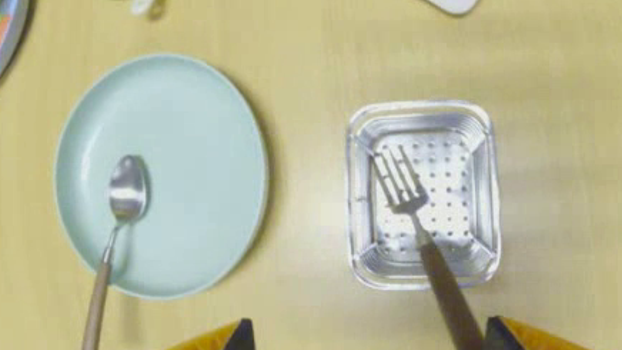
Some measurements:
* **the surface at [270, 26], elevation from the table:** 0.0 cm
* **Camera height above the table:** 31.6 cm
